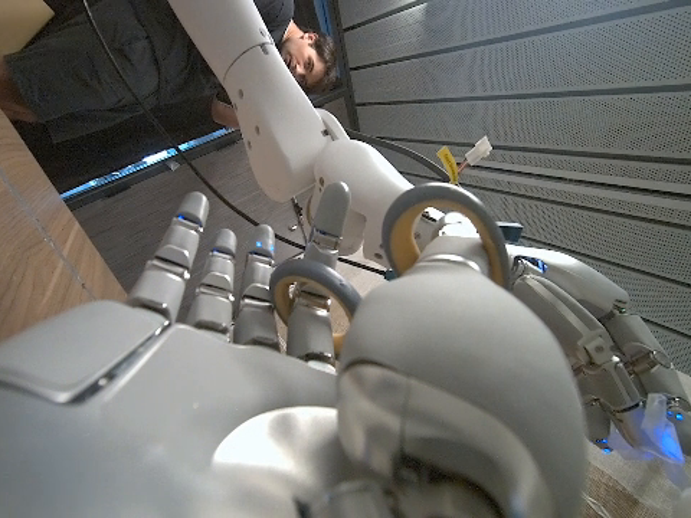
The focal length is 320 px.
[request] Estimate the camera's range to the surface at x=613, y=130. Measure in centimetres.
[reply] ~120.4 centimetres
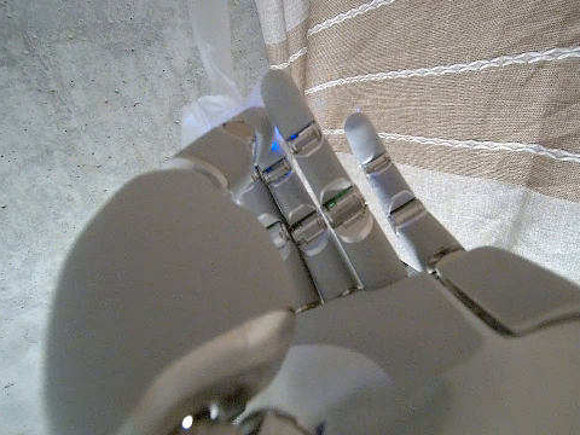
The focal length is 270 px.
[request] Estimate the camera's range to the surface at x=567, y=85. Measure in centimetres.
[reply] ~29.8 centimetres
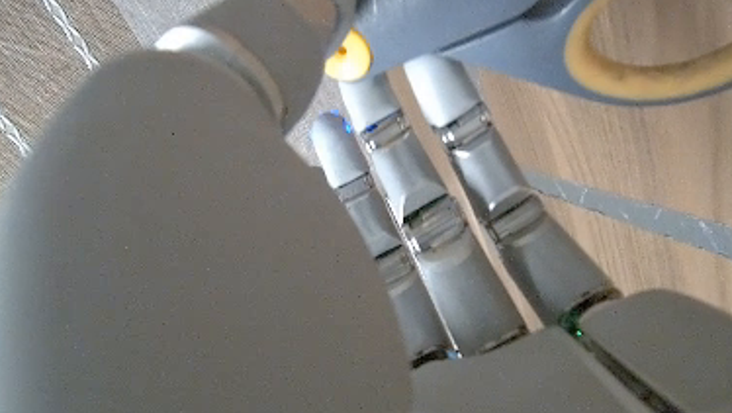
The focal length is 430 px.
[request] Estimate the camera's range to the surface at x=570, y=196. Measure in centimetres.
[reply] ~29.5 centimetres
